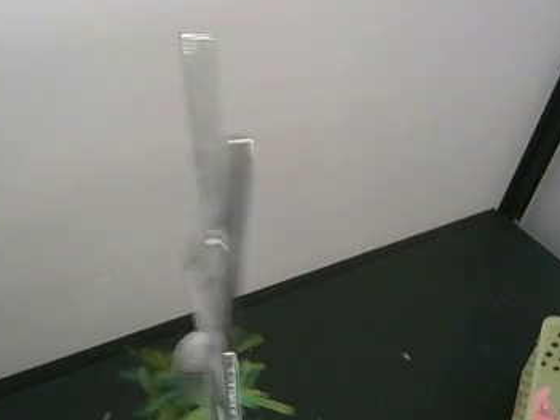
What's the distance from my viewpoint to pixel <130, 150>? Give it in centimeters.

56.1 cm

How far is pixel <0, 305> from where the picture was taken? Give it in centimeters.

58.3 cm

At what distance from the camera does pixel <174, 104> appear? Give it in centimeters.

55.9 cm

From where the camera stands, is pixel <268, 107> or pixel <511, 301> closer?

pixel <268, 107>

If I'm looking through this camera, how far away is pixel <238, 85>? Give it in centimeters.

58.6 cm

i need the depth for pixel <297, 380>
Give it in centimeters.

67.6 cm

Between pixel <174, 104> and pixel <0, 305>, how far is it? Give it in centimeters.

25.6 cm

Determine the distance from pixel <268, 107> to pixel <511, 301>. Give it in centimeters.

42.7 cm

